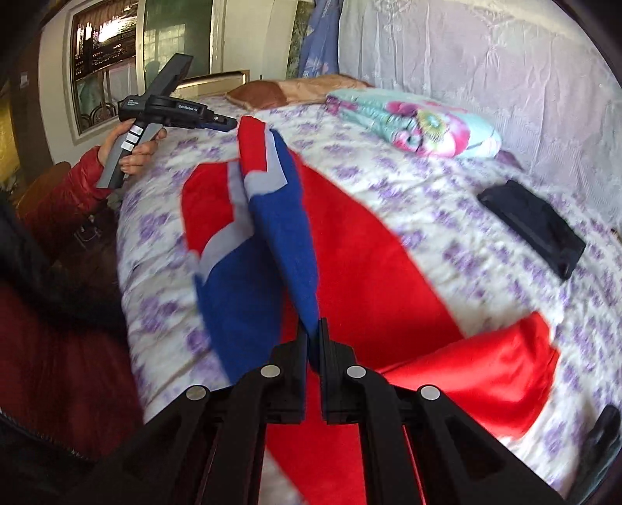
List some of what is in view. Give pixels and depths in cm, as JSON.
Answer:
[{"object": "bed", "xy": [486, 272], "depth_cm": 24.5}]

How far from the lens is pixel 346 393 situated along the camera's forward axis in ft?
0.23

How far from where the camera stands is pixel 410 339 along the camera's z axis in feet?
0.53

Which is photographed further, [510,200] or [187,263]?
[510,200]

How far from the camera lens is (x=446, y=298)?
0.21 metres

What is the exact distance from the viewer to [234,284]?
187mm

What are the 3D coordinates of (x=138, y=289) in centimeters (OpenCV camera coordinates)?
(-17.8, 2.4, 19.7)

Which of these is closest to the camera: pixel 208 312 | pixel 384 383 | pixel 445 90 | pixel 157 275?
pixel 384 383

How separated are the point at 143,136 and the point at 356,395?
1.204ft

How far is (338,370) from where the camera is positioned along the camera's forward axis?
0.260 feet

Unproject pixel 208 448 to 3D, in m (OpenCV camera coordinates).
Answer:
(-0.031, 0.055, 0.051)

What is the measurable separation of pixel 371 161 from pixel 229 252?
0.31m

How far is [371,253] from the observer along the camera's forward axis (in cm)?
20.7

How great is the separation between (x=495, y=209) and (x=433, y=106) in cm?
35.4

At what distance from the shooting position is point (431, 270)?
242 mm

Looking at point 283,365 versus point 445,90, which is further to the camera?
point 445,90

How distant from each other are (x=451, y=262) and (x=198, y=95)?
69.27 inches

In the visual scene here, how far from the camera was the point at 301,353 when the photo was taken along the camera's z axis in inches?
3.48
